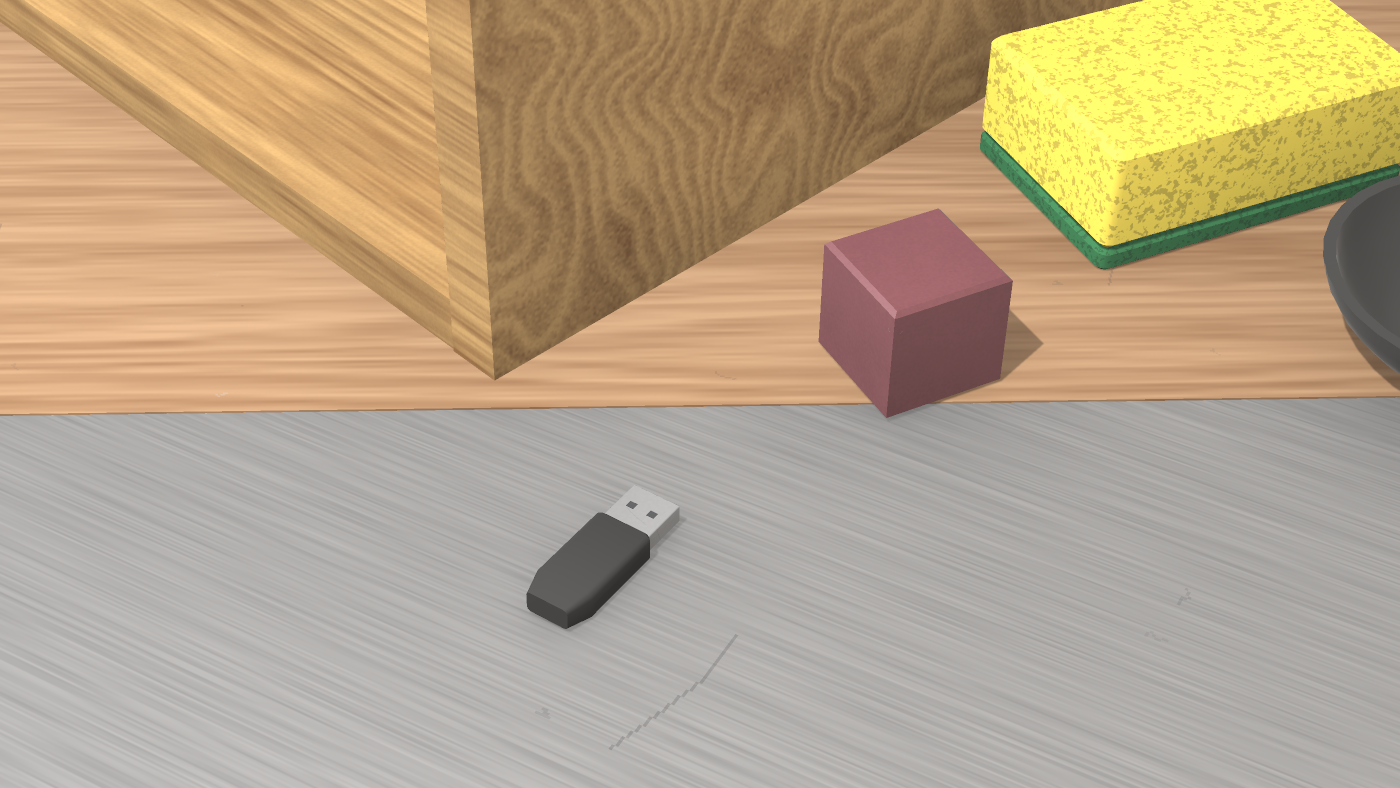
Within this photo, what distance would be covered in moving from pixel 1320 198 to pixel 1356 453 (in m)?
0.094

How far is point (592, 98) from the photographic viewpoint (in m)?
0.479

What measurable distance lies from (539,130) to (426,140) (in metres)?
0.087

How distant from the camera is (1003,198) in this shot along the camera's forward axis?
560mm

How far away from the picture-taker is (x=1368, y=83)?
539 mm

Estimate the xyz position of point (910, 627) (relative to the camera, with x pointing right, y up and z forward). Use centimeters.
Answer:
(4.3, -4.8, 44.5)

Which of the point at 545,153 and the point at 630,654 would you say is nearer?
the point at 630,654

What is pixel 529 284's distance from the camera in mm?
495

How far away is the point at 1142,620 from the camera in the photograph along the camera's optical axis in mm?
447

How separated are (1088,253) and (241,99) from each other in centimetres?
22.1

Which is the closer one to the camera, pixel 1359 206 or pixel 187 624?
pixel 187 624

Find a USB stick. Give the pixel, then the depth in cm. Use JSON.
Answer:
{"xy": [600, 558], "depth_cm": 44.9}

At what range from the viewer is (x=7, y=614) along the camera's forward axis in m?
0.445

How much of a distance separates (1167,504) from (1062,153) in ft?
0.345

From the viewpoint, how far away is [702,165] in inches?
20.46

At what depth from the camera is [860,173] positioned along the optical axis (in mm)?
568

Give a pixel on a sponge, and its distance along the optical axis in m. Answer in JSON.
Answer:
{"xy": [1190, 119], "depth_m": 0.526}

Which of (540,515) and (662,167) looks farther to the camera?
(662,167)

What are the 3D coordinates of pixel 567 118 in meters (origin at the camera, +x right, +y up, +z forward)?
(-0.029, 0.060, 0.476)
